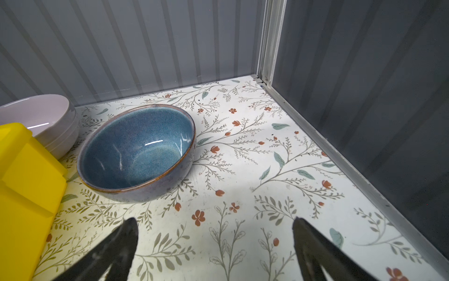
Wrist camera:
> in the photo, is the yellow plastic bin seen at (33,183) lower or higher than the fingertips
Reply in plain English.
The yellow plastic bin seen at (33,183) is higher in the photo.
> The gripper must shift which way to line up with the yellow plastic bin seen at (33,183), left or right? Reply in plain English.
Easy: left.
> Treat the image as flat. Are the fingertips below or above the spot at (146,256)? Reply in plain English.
In the image, the fingertips are above the spot at (146,256).
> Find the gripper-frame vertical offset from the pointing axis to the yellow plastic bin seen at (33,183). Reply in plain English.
Go 3.9 centimeters down.
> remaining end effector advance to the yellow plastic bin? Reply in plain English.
Something like 8.0 centimeters.
